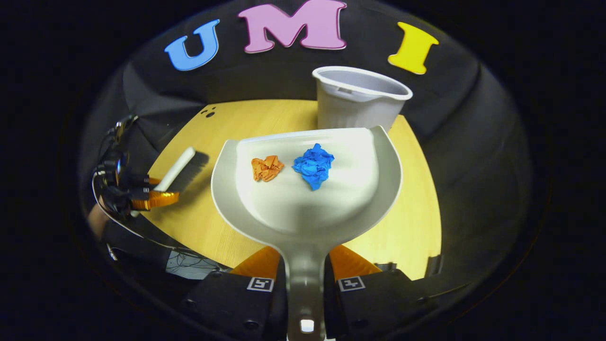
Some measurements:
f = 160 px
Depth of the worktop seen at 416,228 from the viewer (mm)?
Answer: approx. 233 millimeters
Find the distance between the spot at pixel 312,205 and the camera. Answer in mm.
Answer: approx. 153 millimeters
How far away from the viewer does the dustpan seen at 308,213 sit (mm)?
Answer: approx. 149 millimeters
